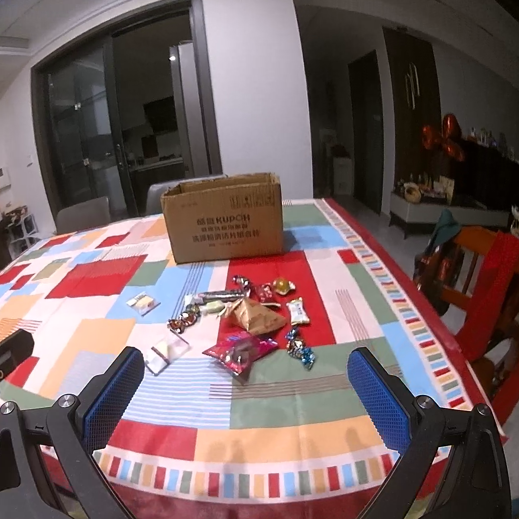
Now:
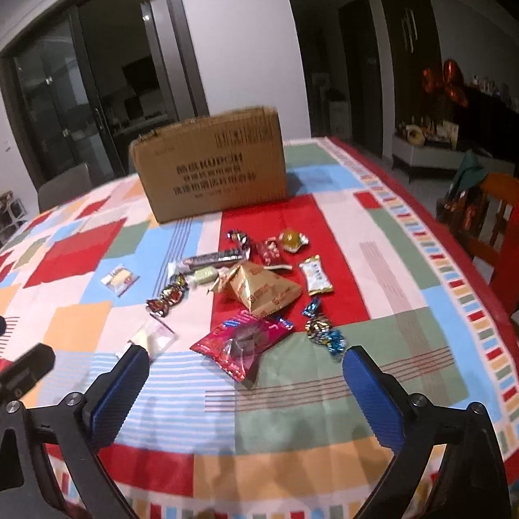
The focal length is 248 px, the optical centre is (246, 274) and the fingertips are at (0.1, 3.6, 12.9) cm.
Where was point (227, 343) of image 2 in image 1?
[230, 350]
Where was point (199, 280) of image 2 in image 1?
[209, 309]
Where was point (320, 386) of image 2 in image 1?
[294, 385]
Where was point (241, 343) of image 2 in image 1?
[239, 352]
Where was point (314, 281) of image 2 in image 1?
[296, 315]
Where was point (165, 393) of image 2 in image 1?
[178, 385]
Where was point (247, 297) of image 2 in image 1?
[246, 321]
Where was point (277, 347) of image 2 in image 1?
[265, 358]
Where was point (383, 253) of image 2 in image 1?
[353, 298]
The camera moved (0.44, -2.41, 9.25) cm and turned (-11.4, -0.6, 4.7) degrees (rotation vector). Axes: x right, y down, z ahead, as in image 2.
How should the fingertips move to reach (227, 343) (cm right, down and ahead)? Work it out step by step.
Match in image 1: (230, 350)
Lens distortion: small
Corrected for the turn = (230, 350) rotated by (11.4, 0.6, -4.7) degrees = (237, 299)
Disparity in y = 299 − 343 = -44 px
Pixels from centre = 299 − 274 = 25 px
Depth = (focal length × move down − pixels from centre × move ahead) ÷ disparity = (248 × (-2.41) − 25 × 9.25) ÷ (-44) = (-597.68 − 231.25) ÷ (-44) = -828.93 ÷ (-44) = 18.8 cm
Right of the camera ≈ -1.4 cm
Down from the camera ≈ 5.4 cm
From the fingertips = (right, down, depth) − fingertips = (-1.4, 5.4, 18.8) − (0.1, 3.6, 12.9) = (-1.5, 1.8, 5.9) cm
Between the fingers? no
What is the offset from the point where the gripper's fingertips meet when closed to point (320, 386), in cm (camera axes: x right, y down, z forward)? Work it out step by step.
Match in image 1: (294, 385)
Lens distortion: significant, but it mostly cancels in the depth
Corrected for the turn = (294, 385) rotated by (11.4, 0.6, -4.7) degrees = (300, 326)
Disparity in y = 326 − 386 = -60 px
Pixels from centre = 326 − 274 = 52 px
Depth = (focal length × move down − pixels from centre × move ahead) ÷ disparity = (248 × (-2.41) − 52 × 9.25) ÷ (-60) = (-597.68 − 481) ÷ (-60) = -1078.68 ÷ (-60) = 18.0 cm
Right of the camera ≈ 6.0 cm
Down from the camera ≈ 9.0 cm
From the fingertips = (right, down, depth) − fingertips = (6.0, 9.0, 18.0) − (0.1, 3.6, 12.9) = (5.9, 5.4, 5.1) cm
Between the fingers? no
